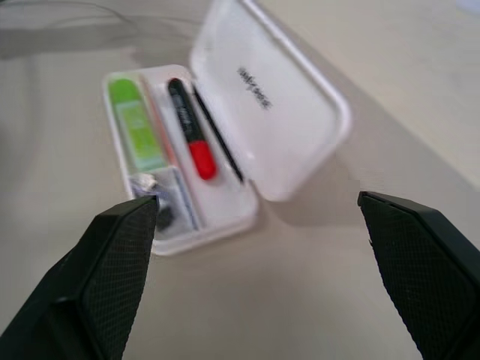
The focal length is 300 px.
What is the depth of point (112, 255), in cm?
6.7
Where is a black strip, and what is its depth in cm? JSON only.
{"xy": [197, 95], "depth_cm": 29.8}
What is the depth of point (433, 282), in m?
0.065
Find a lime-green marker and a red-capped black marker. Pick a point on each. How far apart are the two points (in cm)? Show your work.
Lime-green marker: at (125, 97), depth ≈ 27.2 cm
Red-capped black marker: at (199, 148), depth ≈ 24.8 cm
Difference across the image ≈ 8.6 cm
Depth difference = 27.2 - 24.8 = 2.4 cm
Distance = √(difference across the image² + depth difference²) = √(8.6² + 2.4²) = 8.9 cm
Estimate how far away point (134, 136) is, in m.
0.250
